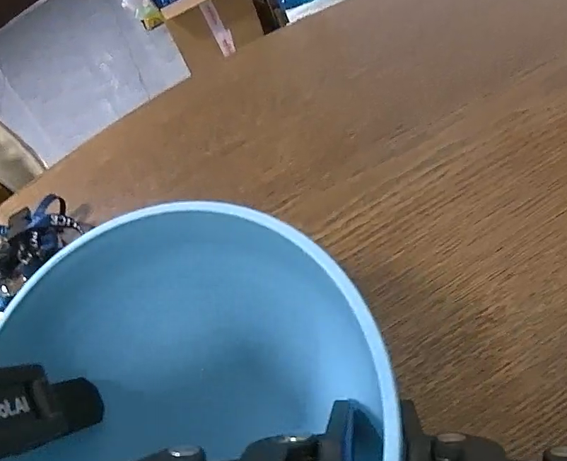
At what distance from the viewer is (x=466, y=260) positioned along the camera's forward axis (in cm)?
24.9

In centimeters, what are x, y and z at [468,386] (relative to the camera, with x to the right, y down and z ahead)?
(7.9, 6.7, 21.0)

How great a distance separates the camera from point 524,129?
290mm

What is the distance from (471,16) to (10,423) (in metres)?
0.413

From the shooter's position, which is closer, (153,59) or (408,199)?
(408,199)

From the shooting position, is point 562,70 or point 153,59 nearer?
point 562,70

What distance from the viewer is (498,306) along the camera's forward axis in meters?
0.228

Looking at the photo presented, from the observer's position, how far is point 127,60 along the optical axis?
93.72 inches

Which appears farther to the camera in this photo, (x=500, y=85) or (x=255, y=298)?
(x=500, y=85)

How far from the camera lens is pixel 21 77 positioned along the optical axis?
2.866 metres

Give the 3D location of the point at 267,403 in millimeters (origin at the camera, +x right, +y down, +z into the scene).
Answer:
(-7, 61, 180)

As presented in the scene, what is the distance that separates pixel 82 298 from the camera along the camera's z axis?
0.175m

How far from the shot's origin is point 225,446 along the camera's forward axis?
18.3cm

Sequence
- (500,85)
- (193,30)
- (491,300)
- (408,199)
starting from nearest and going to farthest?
(491,300) → (408,199) → (500,85) → (193,30)

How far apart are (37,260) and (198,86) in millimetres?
194

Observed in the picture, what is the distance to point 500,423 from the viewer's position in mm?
195

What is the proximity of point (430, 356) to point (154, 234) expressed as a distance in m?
0.133

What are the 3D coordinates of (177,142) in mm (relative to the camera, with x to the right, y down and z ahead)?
(-82, -67, 391)

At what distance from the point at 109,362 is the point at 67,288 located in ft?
0.102

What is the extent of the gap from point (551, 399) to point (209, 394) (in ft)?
0.462

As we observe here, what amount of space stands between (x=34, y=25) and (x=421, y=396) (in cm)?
420.4

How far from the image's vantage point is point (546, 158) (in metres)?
0.272

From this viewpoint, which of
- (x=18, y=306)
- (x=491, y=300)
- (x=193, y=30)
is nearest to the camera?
(x=18, y=306)
